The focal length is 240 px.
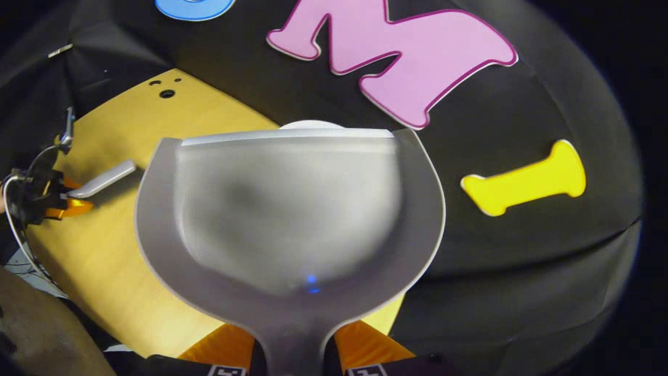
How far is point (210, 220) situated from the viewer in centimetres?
14.9

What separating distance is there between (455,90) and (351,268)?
0.364 meters

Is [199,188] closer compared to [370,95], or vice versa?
[199,188]

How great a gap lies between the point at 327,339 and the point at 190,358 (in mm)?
66

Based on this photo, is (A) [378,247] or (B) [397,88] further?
(B) [397,88]

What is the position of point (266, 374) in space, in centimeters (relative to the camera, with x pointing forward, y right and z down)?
(5.9, -2.2, 8.2)

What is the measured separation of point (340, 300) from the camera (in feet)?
0.419

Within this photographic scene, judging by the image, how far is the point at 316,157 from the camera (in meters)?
0.175

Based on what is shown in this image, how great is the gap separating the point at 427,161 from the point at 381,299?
0.116m

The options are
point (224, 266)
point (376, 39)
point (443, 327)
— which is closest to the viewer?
point (224, 266)

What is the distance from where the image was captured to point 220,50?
459 millimetres

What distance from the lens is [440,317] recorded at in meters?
0.582

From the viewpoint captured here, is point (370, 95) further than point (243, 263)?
Yes

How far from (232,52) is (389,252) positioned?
0.611 meters

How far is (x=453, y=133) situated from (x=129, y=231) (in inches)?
25.84

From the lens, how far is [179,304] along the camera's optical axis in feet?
0.975

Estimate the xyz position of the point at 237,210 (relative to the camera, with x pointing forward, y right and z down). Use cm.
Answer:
(15.6, -6.9, 1.8)

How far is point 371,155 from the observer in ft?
0.604

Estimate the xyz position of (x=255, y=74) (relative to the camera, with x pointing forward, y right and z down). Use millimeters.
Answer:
(494, -179, -329)

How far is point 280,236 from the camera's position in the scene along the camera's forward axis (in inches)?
6.14

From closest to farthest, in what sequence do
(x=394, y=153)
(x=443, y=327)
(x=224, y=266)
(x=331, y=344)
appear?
(x=331, y=344) < (x=224, y=266) < (x=394, y=153) < (x=443, y=327)

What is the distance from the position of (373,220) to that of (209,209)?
0.398 ft

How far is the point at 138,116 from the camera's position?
1.452ft
